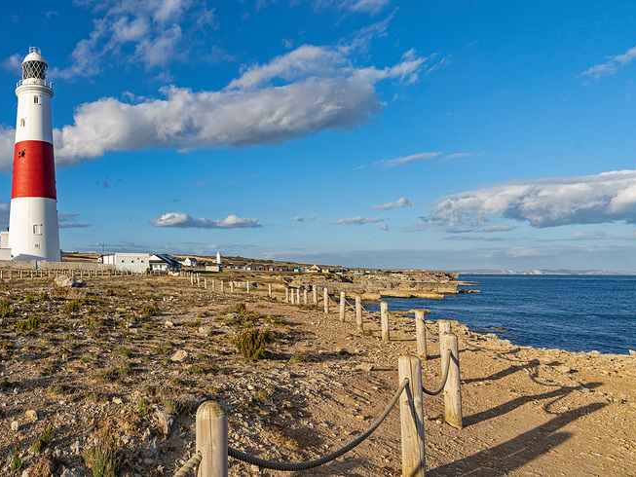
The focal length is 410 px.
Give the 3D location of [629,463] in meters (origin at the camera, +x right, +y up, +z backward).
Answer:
(4.62, -3.35, -6.20)

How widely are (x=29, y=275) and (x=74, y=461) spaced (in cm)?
3322

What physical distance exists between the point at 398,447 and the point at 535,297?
68.9 m

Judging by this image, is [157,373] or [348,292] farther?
[348,292]

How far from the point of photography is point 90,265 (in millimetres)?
43254

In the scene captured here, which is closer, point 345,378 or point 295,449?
point 295,449

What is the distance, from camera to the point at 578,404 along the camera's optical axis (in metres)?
8.76

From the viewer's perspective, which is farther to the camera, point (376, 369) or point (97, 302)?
point (97, 302)

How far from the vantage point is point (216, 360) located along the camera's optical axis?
373 inches

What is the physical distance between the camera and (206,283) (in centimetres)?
3645

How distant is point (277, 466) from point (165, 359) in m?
6.60

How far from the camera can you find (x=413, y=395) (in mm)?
5037

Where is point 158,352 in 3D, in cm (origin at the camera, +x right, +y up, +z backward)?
(-392, -281, -985)

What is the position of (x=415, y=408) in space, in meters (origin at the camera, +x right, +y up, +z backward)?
(1.19, -2.08, -5.03)

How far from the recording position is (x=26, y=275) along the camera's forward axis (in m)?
30.5

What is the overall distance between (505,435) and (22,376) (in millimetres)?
8545

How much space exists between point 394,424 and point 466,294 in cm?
6504

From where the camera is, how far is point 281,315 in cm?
1909

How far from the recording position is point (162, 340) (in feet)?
37.5

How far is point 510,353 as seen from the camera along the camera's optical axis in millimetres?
13716

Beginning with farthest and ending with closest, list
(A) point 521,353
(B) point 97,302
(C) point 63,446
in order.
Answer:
(B) point 97,302
(A) point 521,353
(C) point 63,446

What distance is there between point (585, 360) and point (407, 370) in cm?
1169

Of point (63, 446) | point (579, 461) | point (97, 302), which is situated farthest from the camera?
point (97, 302)
